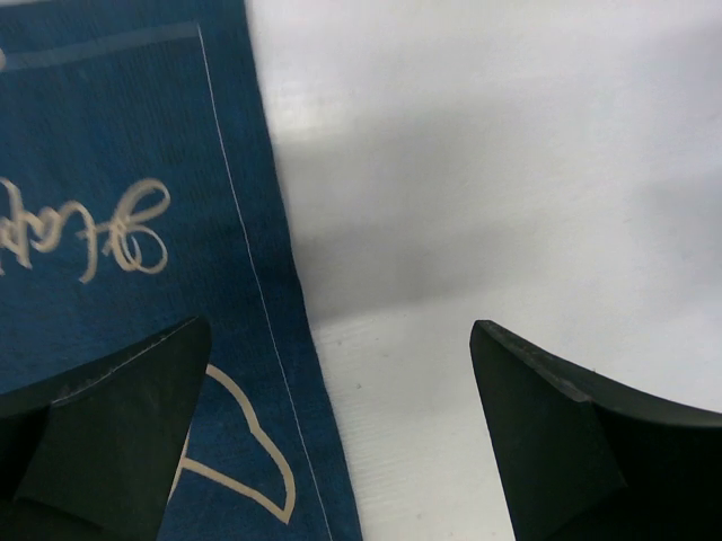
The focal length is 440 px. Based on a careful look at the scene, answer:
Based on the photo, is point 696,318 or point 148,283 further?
point 696,318

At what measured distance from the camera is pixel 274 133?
0.179 metres

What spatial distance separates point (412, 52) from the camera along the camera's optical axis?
0.180 meters

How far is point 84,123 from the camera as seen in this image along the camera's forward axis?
16.4 cm

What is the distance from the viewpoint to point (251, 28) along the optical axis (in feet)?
0.552

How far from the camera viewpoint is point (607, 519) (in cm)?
7.2

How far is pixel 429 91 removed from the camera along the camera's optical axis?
18.6cm

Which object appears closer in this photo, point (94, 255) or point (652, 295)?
point (94, 255)

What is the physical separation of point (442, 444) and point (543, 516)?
0.143 metres

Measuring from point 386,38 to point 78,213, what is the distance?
141mm

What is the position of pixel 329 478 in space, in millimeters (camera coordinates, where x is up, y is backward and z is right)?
(-101, -220, -13)

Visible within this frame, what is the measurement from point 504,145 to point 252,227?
11.7cm

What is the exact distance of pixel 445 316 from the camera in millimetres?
212

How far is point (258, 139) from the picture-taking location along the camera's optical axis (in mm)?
176

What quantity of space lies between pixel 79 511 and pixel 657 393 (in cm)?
27.9

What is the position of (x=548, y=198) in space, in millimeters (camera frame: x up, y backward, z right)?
(37, -207, 91)

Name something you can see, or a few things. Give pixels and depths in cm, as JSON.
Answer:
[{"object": "cloth", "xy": [135, 147], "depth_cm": 16.9}]

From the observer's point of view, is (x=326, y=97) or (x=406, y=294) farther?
(x=406, y=294)
